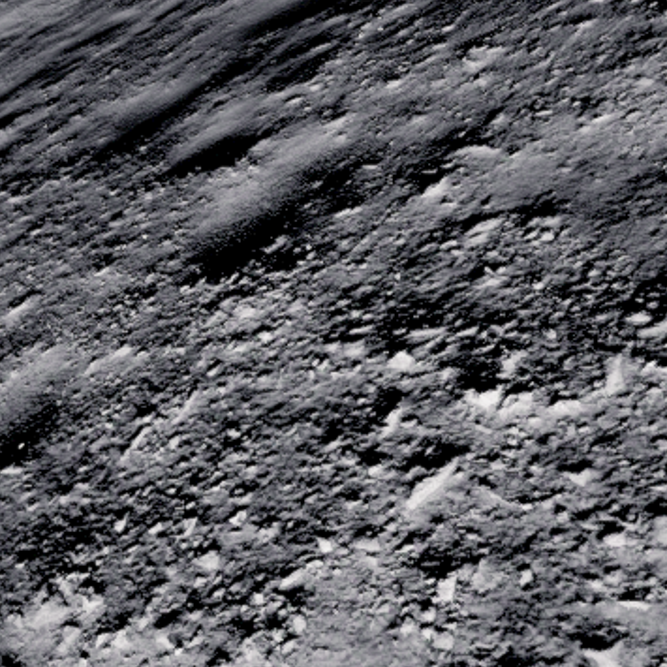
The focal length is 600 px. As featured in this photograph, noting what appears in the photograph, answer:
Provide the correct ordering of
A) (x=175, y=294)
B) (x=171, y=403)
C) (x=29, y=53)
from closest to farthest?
(x=171, y=403)
(x=175, y=294)
(x=29, y=53)

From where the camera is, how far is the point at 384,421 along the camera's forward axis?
1931 millimetres

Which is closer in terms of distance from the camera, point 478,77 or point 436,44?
point 478,77

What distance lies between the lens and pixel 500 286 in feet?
6.96

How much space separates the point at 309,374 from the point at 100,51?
6.17 metres

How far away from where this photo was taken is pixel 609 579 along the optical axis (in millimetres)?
1492

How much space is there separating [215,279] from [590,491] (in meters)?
1.70

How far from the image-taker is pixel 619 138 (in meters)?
2.39

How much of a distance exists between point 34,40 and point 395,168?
28.9ft

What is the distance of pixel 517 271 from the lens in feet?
7.01

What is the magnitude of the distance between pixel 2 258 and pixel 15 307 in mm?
742

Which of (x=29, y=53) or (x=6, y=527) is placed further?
(x=29, y=53)

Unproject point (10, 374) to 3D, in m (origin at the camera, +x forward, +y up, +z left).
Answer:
(2.79, -0.21, 1.62)

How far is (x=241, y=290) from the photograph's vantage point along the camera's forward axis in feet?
8.47

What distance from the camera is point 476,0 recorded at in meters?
3.58

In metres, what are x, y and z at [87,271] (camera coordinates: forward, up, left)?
(3.17, 0.35, 1.39)

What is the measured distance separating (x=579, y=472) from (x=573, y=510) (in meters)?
0.10

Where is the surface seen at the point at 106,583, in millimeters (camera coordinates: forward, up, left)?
(1875, -789, 730)

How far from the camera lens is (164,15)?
6.44 meters

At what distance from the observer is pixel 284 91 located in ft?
12.4

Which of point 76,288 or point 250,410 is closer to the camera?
point 250,410

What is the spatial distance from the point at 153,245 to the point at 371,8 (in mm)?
2409

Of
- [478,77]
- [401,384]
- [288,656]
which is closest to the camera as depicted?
[288,656]
